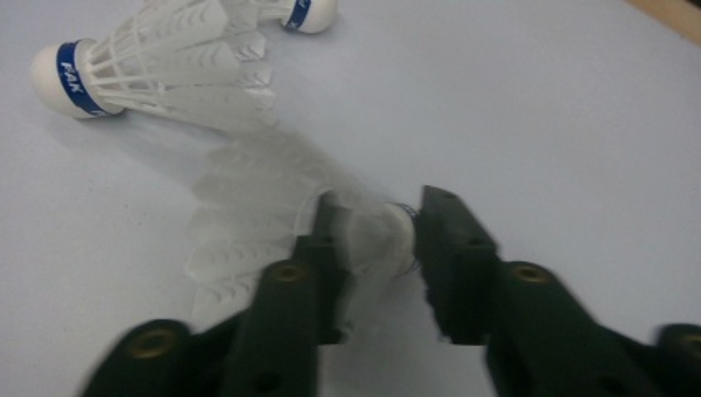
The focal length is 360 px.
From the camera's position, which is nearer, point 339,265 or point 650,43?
point 339,265

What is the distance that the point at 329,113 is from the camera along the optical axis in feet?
0.542

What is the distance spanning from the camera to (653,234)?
18.4cm

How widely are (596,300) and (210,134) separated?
0.182 m

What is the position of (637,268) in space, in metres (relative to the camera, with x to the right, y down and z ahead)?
(0.140, 0.035, 0.174)

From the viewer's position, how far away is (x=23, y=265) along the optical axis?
11.6cm

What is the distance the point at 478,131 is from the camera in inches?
7.15

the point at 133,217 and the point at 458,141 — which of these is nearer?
the point at 133,217

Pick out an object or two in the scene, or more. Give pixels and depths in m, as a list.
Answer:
- shuttlecock [273, 205]: 0.129 m

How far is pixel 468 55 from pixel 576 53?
79 millimetres

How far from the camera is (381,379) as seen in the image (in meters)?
0.129

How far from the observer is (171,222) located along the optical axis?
13.2cm

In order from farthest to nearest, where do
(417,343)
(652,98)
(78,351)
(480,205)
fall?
(652,98) → (480,205) → (417,343) → (78,351)

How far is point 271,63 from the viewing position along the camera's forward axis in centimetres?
16.8

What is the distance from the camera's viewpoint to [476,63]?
199 millimetres

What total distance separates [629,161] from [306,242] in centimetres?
20.5

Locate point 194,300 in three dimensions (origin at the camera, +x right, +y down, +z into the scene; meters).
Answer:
(-0.047, 0.031, 0.108)

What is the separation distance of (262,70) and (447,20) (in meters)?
0.115
